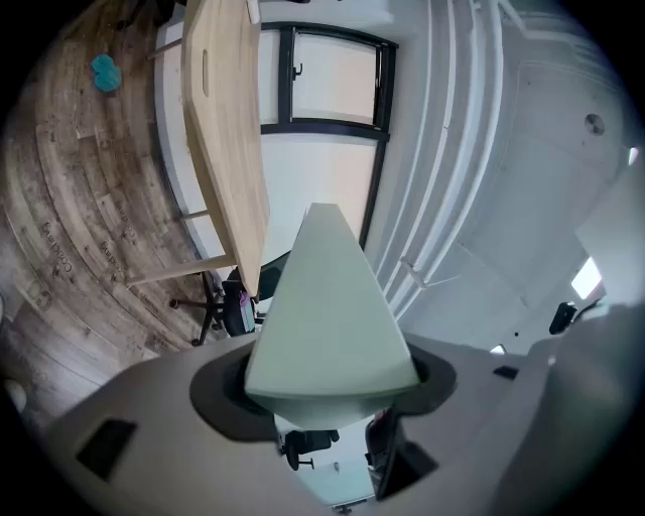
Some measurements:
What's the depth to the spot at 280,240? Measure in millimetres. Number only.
1609
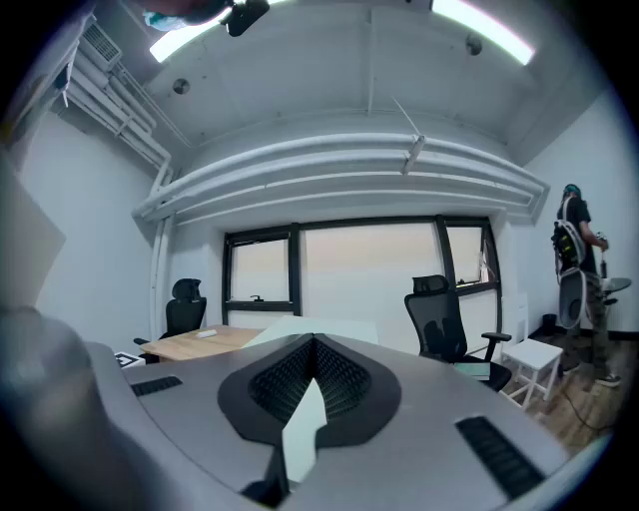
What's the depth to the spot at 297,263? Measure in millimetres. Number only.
1486
